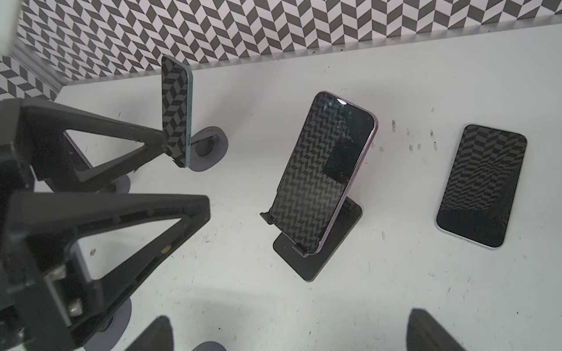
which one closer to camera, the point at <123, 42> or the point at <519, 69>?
point at <519, 69>
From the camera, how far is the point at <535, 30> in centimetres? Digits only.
47
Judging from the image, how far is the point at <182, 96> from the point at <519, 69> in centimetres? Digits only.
49
